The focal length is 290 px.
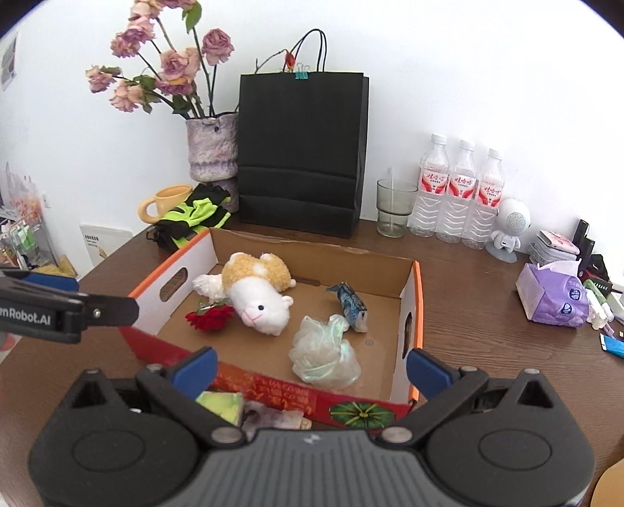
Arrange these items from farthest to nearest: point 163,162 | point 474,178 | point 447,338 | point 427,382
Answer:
point 163,162 > point 474,178 > point 447,338 > point 427,382

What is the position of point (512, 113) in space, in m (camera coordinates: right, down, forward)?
(0.416, -0.351, 0.422)

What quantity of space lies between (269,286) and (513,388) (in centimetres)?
31.0

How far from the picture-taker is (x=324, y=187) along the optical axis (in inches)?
21.00

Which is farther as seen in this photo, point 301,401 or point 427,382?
point 301,401

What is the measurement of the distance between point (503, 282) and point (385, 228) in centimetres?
27.0

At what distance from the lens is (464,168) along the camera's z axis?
0.49 metres

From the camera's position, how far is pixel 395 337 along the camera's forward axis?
0.36 meters

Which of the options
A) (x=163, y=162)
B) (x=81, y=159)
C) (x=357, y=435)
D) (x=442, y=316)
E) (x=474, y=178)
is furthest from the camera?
(x=81, y=159)

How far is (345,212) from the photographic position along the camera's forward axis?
548 millimetres

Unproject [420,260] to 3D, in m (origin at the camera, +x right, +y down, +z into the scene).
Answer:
(0.203, -0.041, 0.527)

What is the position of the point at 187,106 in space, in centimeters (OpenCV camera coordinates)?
(-27.2, -37.7, 50.0)

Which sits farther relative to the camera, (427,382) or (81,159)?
(81,159)

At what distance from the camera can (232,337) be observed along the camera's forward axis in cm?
35.6

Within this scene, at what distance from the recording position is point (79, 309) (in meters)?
0.11

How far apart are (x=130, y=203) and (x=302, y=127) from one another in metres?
0.74

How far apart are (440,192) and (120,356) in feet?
2.04

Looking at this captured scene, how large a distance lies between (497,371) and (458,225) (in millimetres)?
352

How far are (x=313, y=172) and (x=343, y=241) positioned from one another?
0.482 ft

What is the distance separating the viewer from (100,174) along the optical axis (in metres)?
0.83

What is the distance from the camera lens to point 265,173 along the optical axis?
1.820 ft

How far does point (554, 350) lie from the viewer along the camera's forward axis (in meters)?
0.33

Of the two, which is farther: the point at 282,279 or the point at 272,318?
the point at 282,279
